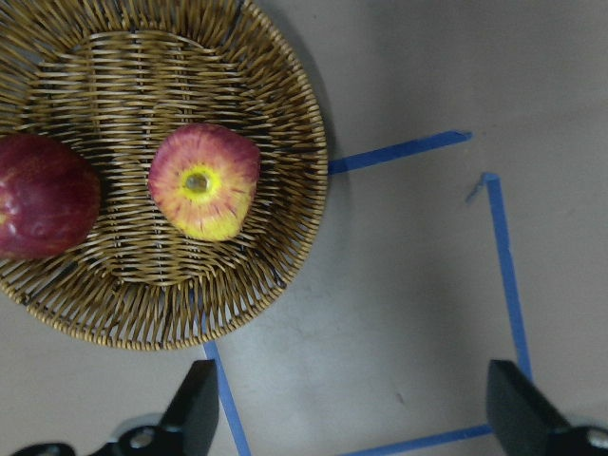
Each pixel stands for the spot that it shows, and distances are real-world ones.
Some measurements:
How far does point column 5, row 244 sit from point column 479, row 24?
31.9 cm.
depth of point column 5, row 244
24.0 cm.
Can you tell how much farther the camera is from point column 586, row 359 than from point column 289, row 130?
5.5 cm.
